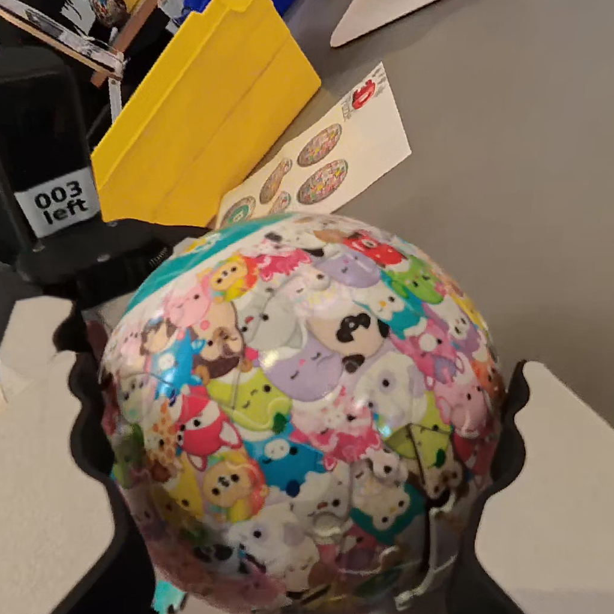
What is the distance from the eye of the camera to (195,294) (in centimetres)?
11.6

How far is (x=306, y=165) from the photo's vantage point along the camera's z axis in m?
0.432

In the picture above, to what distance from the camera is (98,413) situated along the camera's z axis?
0.365 feet

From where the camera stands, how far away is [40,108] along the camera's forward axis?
230 millimetres

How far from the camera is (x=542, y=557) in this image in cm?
6.5

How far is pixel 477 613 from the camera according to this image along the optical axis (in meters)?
0.063

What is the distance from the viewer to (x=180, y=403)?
103 millimetres
